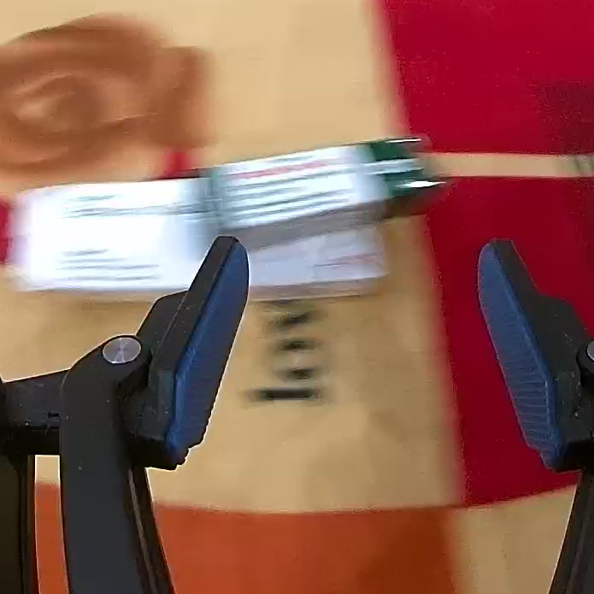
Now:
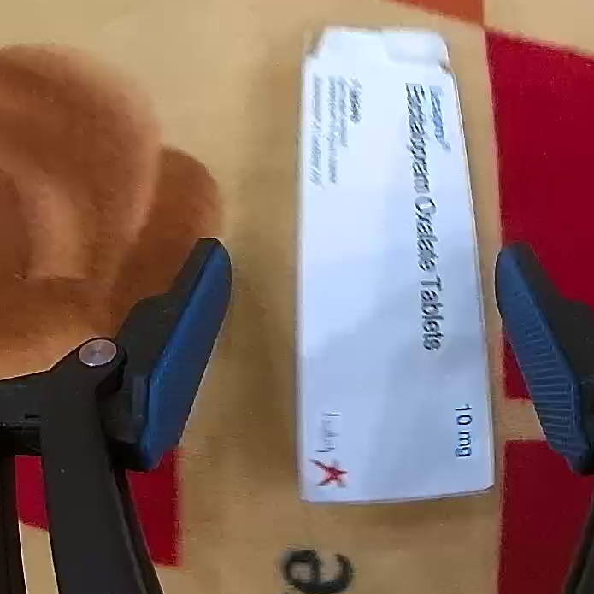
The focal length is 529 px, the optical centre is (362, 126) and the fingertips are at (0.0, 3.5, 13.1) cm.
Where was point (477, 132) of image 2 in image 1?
[368, 17]
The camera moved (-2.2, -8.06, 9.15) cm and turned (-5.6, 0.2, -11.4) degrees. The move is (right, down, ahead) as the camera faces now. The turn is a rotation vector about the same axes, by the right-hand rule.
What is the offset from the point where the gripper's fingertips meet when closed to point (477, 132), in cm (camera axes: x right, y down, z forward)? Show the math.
In image 1: (368, 17)
Lens distortion: small
Corrected for the turn = (368, 17) rotated by (5.6, -0.2, 11.4) degrees = (393, -35)
Disparity in y = -35 - 132 = -167 px
Pixels from centre = -35 - 126 = -161 px
Depth = (focal length × move down - pixels from centre × move ahead) / disparity = (529 × (-8.06) - (-161) × 9.15) / (-167) = (-4263.74 - (-1473.15)) / (-167) = -2790.59 / (-167) = 16.7 cm
Right of the camera = (x - centre x) × depth / focal length = (477 - 362) × 16.7 / 529 = 3.6 cm
Down from the camera = (y - centre y) × depth / focal length = (132 - 126) × 16.7 / 529 = 0.2 cm
Offset = (right, down, depth) - fingertips = (3.6, 0.2, 16.7) - (0.0, 3.5, 13.1) = (3.6, -3.3, 3.6) cm
Between the fingers? no
